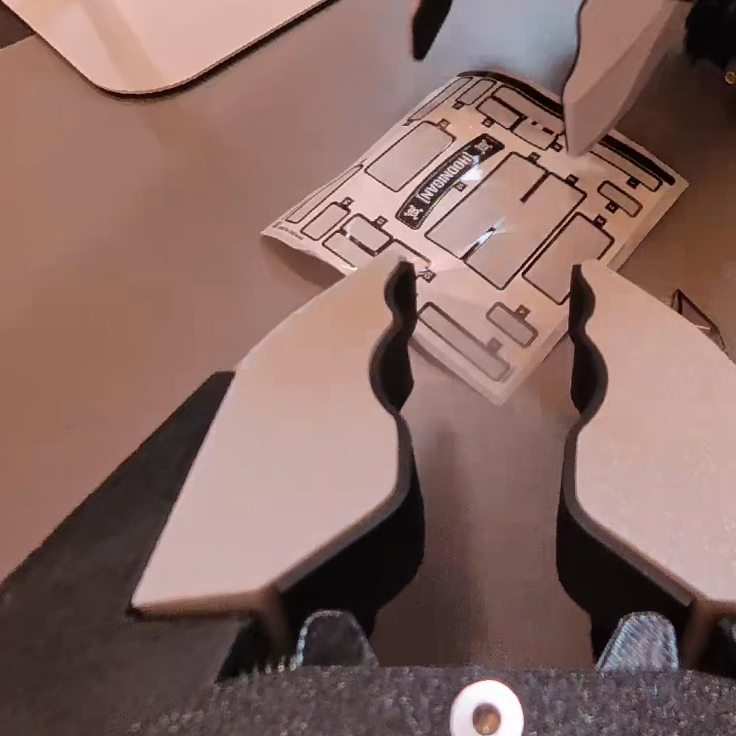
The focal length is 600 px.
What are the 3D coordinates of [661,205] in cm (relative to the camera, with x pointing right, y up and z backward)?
(10.1, 5.6, -18.6)

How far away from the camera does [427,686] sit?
5.4 cm

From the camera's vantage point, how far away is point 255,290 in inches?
8.07

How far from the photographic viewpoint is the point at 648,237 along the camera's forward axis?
0.598 feet

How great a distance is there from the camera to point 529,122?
0.205 metres

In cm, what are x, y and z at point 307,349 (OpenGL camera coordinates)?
(-0.8, 0.3, -10.0)

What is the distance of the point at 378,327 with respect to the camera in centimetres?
10.3

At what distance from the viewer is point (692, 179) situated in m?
0.188

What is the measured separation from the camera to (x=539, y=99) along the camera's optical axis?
0.208 m

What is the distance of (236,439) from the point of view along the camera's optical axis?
8.6cm

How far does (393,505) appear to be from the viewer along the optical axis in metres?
0.074

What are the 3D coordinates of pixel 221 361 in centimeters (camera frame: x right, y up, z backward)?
(-4.1, 0.3, -19.6)
